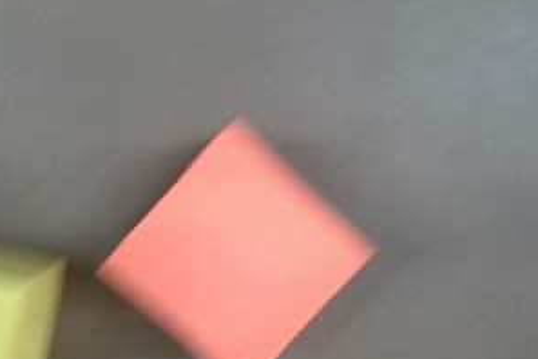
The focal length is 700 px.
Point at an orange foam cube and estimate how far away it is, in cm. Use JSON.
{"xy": [238, 252], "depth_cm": 22.3}
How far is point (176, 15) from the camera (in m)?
0.26
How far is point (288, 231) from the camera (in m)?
0.22
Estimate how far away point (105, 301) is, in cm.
27.7
